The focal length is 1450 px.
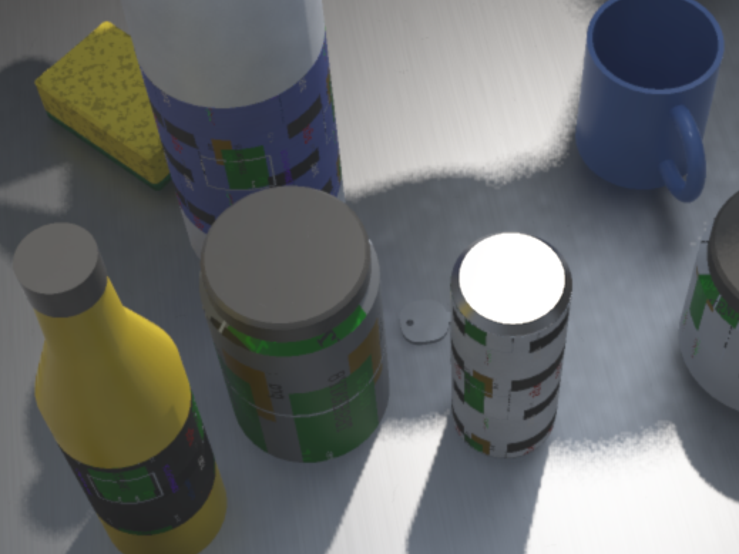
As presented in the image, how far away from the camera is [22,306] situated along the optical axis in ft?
2.580

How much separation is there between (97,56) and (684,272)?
351 millimetres

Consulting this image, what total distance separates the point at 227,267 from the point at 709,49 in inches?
11.96

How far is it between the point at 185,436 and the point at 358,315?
0.090 m

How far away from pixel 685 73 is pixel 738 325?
195mm

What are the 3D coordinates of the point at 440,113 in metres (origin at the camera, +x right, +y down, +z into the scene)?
(0.041, -0.095, 0.840)

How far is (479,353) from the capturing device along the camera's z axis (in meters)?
0.636

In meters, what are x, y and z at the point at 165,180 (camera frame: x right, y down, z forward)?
(-0.114, -0.054, 0.819)

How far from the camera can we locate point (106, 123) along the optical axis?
2.643 ft

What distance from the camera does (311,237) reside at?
63.6 cm

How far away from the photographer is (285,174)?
0.706 meters

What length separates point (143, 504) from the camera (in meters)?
0.643

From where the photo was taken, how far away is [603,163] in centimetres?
79.9

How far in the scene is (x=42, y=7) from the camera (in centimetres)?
89.7

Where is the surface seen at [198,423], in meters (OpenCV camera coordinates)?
(-0.074, 0.064, 0.642)

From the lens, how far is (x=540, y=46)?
2.830ft
